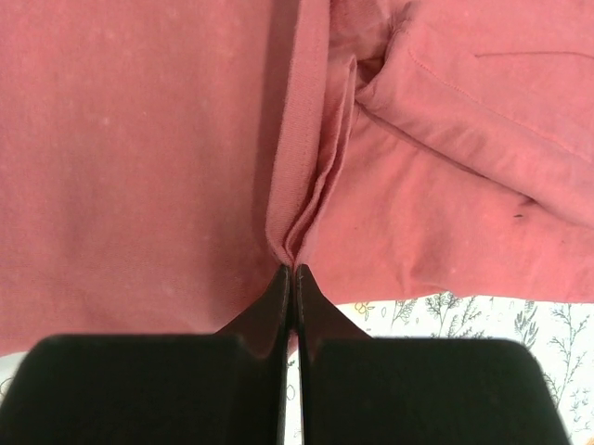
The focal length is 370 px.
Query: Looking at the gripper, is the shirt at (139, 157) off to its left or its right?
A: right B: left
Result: B
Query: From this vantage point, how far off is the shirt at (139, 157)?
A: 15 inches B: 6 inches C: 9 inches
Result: B
